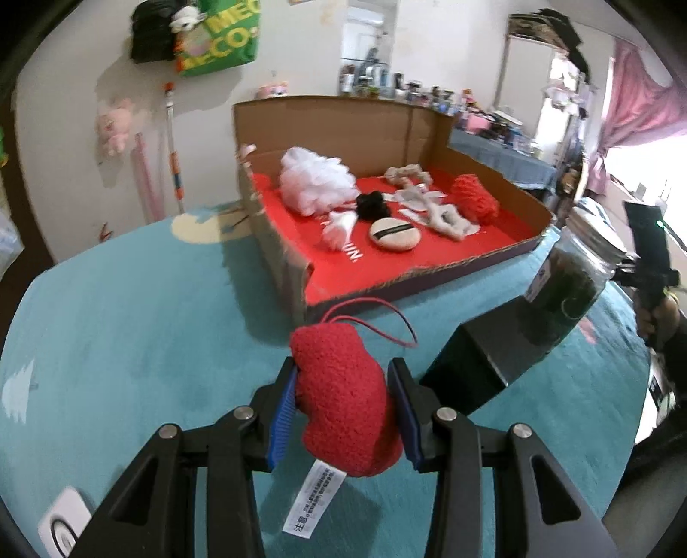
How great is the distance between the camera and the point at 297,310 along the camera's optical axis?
0.558ft

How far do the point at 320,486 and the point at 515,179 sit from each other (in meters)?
1.481

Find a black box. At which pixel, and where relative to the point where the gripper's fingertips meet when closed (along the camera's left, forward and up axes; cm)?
(472,365), offset (-6.4, -1.5, 0.1)

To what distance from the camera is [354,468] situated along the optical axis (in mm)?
83

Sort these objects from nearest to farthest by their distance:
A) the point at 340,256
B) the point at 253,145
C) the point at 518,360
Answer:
1. the point at 518,360
2. the point at 340,256
3. the point at 253,145

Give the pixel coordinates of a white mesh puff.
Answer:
(315, 180)

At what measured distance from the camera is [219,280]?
220 millimetres

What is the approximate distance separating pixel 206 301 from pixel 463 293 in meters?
0.235

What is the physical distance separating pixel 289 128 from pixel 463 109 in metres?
1.484

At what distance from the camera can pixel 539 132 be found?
3.854ft

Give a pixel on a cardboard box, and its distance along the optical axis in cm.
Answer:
(429, 129), 38.4 cm

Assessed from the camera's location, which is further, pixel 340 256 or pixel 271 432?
pixel 340 256

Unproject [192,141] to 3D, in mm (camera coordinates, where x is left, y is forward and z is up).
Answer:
(696, 900, 716)

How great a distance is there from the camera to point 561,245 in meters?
0.142

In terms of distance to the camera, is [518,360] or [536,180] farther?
[536,180]

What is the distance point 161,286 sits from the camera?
207 mm

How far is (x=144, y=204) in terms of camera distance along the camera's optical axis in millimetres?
959

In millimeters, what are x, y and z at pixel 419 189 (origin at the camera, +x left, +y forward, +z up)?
(-119, 380, 172)

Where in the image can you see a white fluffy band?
(446, 219)

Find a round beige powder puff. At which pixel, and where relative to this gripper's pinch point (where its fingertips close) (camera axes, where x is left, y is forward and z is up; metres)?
(393,236), offset (-0.051, 0.130, 0.097)

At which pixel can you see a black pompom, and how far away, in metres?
(372,205), 0.284 metres

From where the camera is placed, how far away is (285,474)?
4.73 inches

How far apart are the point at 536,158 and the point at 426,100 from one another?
2.694 feet
